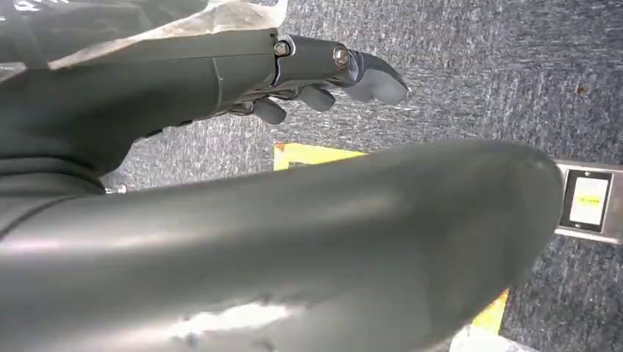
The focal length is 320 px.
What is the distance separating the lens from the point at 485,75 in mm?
540

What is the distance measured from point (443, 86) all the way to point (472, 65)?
5.7 cm

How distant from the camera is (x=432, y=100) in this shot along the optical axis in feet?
1.931

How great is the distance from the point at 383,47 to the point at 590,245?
1.613 ft

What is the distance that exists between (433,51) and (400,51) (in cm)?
6.5

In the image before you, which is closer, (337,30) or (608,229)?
(608,229)

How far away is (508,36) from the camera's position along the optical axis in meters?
0.521

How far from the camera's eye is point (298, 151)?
2.464ft

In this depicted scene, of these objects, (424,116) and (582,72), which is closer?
(582,72)

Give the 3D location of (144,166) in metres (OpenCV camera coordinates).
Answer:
(-0.597, -0.041, 1.079)

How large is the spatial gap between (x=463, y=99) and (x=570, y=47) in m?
0.163

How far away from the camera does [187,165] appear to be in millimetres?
958

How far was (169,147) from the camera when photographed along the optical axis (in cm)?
100.5

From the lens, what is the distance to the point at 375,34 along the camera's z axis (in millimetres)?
644

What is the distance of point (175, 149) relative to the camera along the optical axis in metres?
0.987

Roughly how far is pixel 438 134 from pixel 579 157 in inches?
8.33

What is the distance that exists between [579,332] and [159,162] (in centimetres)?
111.5

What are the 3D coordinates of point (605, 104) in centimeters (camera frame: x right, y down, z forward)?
(42.5, -10.9, 46.1)

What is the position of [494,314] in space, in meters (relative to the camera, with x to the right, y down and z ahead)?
(0.308, 0.238, 0.543)

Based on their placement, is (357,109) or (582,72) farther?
(357,109)

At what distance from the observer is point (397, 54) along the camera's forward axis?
622mm
